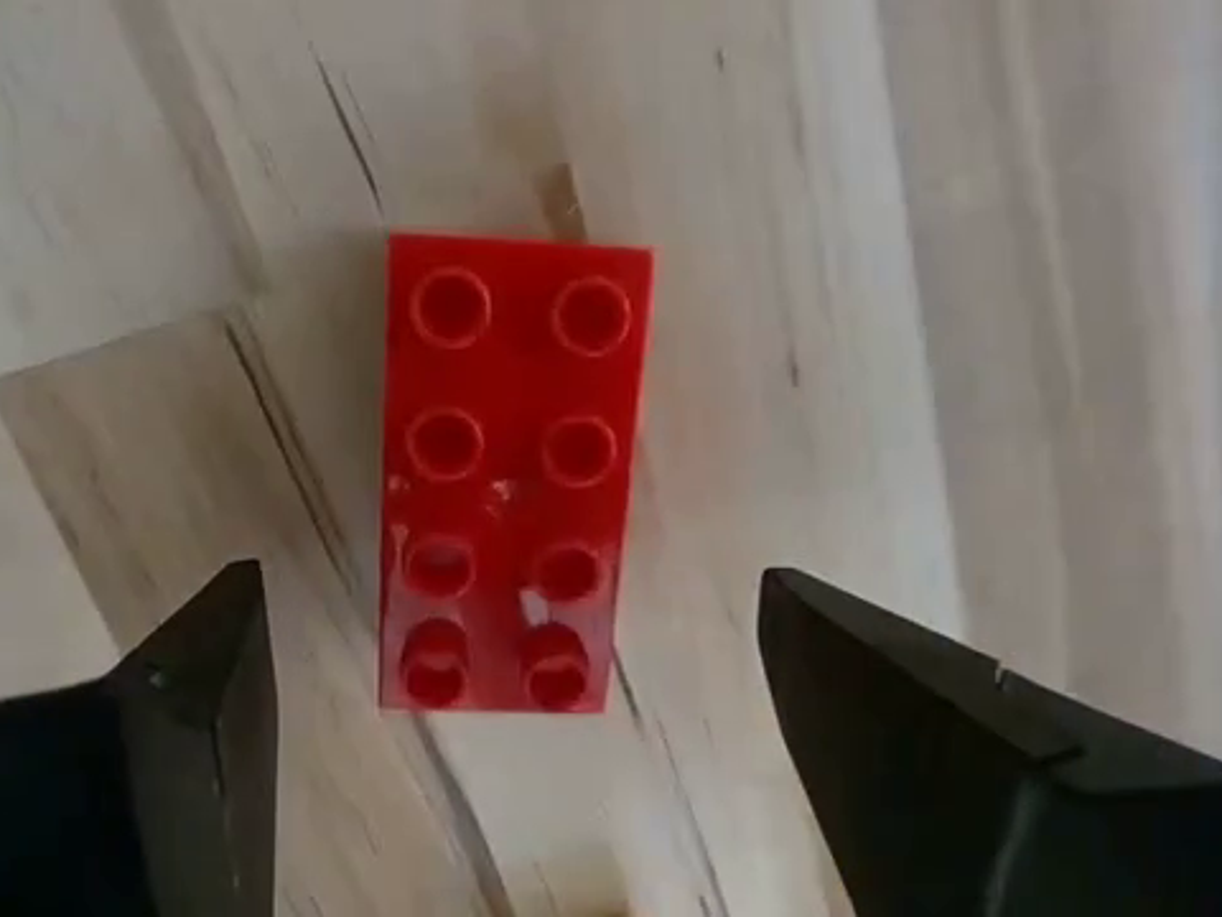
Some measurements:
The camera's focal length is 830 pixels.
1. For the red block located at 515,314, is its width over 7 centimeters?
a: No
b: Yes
a
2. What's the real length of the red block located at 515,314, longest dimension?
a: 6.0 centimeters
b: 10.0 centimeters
a
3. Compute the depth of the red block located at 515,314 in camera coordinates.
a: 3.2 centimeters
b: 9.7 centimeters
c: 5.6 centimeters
b
